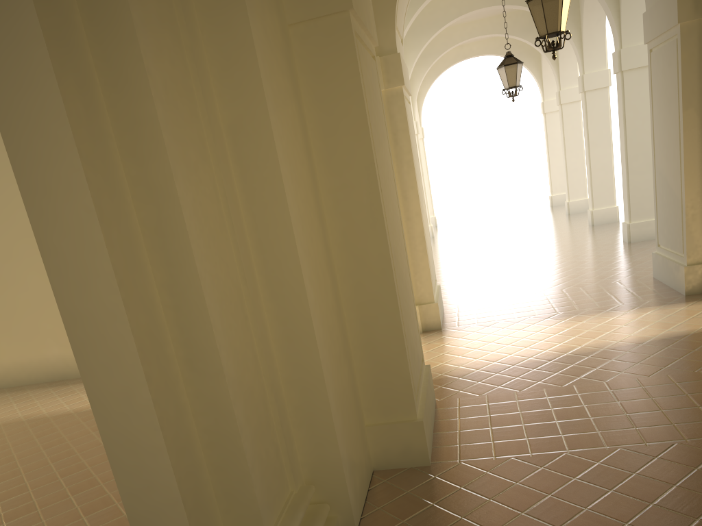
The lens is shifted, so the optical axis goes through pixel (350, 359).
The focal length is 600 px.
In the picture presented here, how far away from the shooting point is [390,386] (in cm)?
505

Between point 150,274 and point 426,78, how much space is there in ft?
76.5

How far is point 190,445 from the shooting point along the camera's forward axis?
3.35 metres

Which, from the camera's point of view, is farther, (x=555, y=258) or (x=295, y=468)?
(x=555, y=258)

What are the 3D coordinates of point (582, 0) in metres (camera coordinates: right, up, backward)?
(5.83, 9.04, -15.13)

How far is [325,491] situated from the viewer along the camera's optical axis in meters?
4.32

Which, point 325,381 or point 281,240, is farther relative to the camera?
point 325,381

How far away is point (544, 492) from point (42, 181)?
3.77 metres

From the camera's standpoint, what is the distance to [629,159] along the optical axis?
12928 millimetres

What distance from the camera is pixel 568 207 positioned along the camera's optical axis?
810 inches

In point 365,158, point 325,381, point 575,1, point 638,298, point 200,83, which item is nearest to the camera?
point 200,83

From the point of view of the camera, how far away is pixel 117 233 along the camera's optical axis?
292 cm

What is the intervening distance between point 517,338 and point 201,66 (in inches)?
230

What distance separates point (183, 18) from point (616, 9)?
39.5 ft

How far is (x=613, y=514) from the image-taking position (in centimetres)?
403

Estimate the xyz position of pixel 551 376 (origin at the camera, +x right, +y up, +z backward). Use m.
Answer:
(2.21, -0.19, -6.62)

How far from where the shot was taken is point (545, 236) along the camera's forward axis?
16725mm

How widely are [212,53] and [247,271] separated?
4.20 feet

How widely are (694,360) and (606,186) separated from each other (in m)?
12.0

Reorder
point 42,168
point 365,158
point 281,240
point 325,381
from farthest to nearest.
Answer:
point 365,158 > point 325,381 > point 281,240 > point 42,168

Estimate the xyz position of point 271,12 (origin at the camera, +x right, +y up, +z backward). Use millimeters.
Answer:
(-517, 2263, -3923)

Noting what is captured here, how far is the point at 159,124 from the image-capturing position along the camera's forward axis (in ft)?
9.66

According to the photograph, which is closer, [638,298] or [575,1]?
[638,298]
